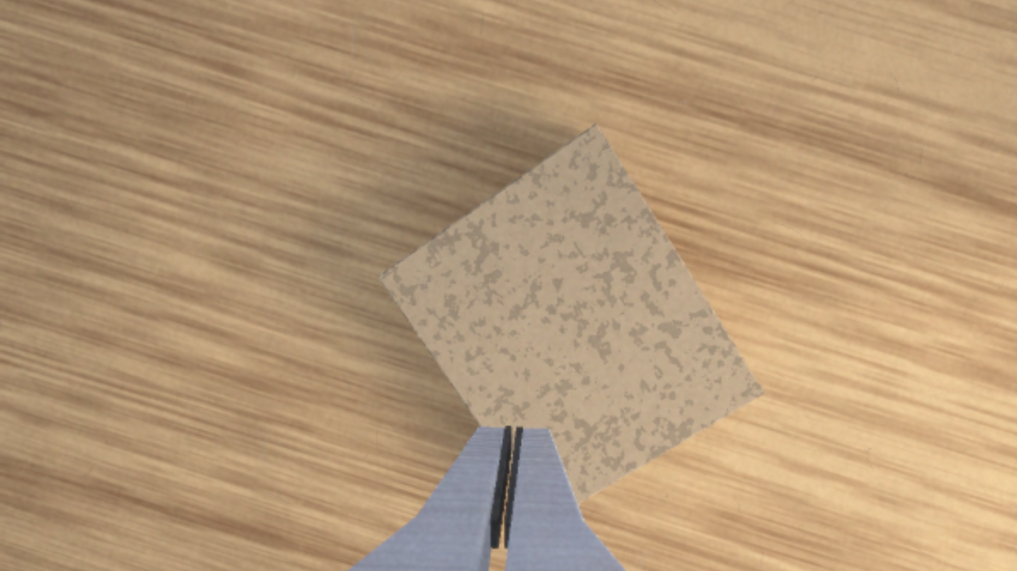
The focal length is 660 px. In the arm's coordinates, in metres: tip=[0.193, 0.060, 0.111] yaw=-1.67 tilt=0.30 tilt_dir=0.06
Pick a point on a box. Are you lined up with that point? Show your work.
Box: at (573, 318)
Going straight down, the gripper lands at: (547, 360)
Offset right in the picture ≈ 0.008 m
Offset up in the picture ≈ 0.016 m
Picture right, in the arm's axes = (cos(yaw), sin(yaw)) = (cos(-1.67), sin(-1.67)) = (-0.099, -0.995)
Picture up, in the arm's axes = (-sin(yaw), cos(yaw)) = (0.995, -0.099)
Move = offset right · picture right + offset up · picture up = 0.008 · (-0.099, -0.995) + 0.016 · (0.995, -0.099) = (0.015, -0.010) m
Goal = tip + move = (0.193, 0.060) + (0.015, -0.010) = (0.208, 0.050) m
Length of the move = √(0.015² + (-0.010)²) = 0.018 m
Lined up (within 0.02 m)? 0.018 < 0.02, so yes
